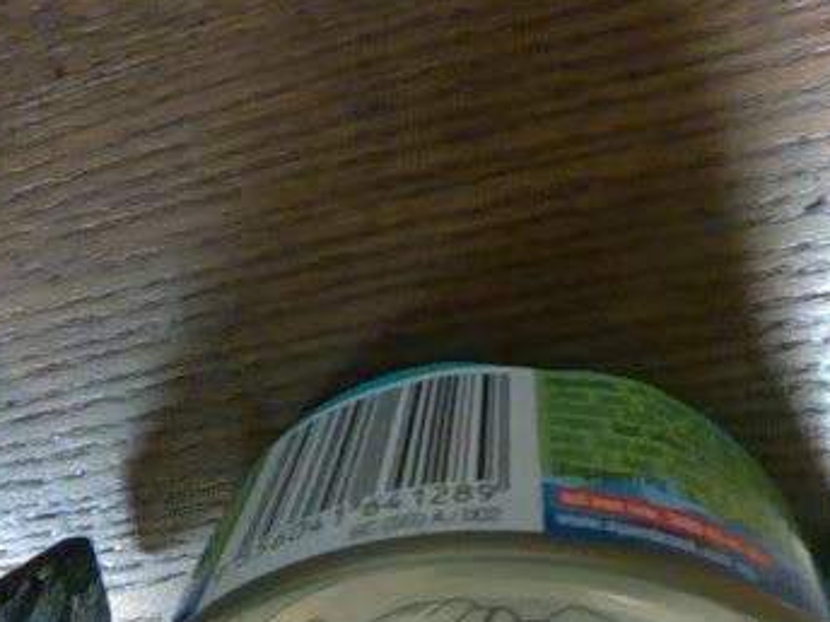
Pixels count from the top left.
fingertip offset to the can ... 0.1 inches to the right / 1.1 inches up / 1.0 inches back
